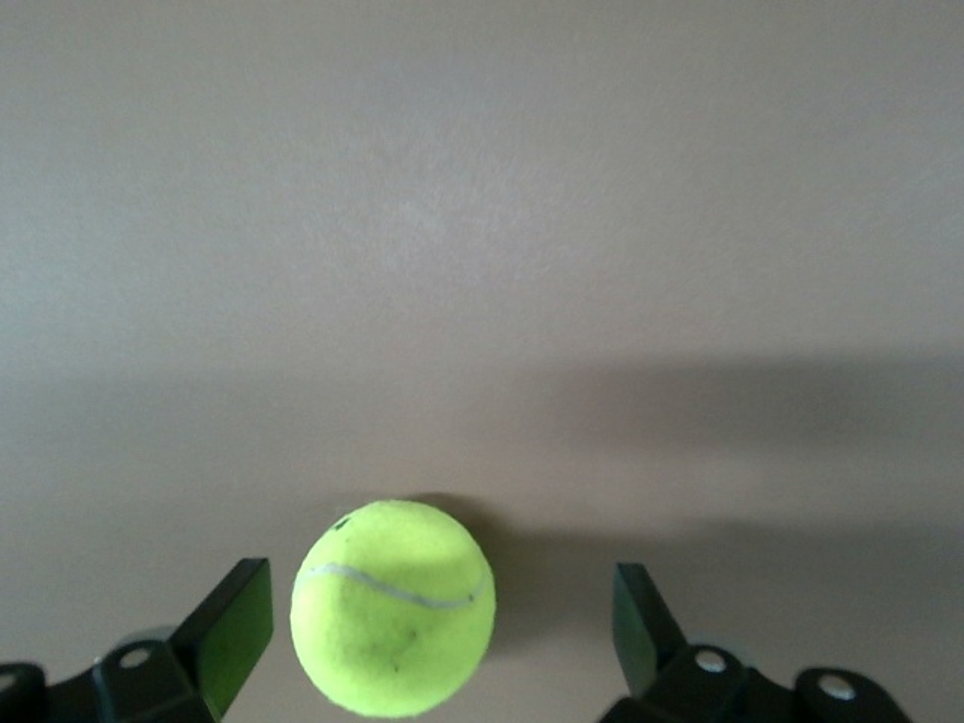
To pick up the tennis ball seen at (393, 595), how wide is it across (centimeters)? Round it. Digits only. 6
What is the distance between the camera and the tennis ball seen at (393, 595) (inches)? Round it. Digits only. 7
